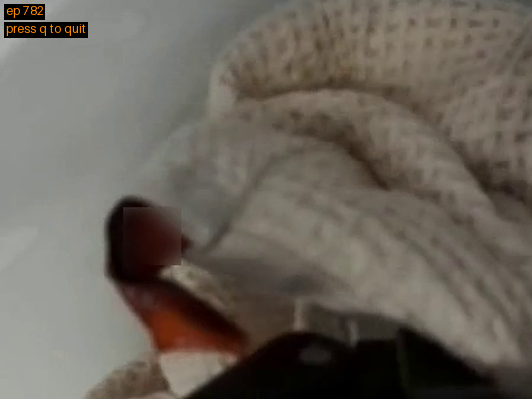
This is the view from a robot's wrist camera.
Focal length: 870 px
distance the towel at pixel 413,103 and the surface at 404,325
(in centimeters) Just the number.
4.1

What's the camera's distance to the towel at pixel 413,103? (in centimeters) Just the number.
14.9

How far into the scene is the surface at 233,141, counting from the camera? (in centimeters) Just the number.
14.1

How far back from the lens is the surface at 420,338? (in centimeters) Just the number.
12.5

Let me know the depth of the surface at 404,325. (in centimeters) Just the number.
12.8

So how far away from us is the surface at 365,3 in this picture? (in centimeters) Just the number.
15.0

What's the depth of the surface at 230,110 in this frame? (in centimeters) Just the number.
15.1

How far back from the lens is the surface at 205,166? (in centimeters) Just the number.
13.9

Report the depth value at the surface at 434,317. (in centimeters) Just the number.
12.3

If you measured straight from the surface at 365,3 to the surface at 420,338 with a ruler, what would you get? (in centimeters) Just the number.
6.0

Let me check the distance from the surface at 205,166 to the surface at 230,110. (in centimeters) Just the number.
1.6

